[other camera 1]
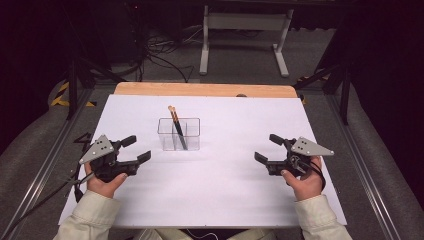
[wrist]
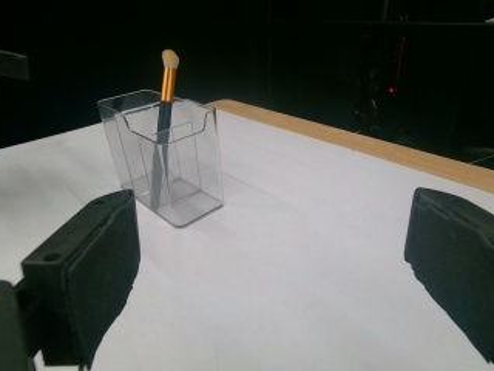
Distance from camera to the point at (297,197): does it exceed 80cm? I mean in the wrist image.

Nope.

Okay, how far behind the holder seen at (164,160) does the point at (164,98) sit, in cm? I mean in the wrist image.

Approximately 6.5cm.

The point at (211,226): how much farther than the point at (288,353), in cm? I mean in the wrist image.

Depth difference is 11.6cm.

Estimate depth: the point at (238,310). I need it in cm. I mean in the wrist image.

It's roughly 23.2cm from the lens.

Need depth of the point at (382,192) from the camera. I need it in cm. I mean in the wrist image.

Around 35.5cm.

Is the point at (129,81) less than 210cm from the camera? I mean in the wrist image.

Yep.

